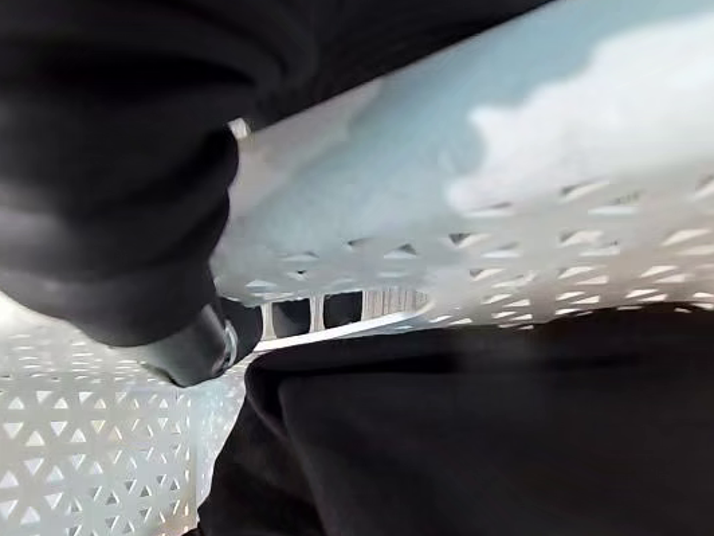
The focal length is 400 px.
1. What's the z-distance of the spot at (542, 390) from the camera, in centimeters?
roughly 13.0 cm
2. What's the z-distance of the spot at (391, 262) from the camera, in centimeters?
roughly 8.2 cm
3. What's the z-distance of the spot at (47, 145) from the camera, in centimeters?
roughly 3.6 cm
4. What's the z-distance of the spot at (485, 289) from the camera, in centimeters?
roughly 10.1 cm
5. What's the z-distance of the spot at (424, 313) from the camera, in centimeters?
roughly 12.0 cm
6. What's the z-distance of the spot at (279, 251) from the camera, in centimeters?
roughly 7.5 cm
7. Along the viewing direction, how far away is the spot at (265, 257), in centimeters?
roughly 7.9 cm
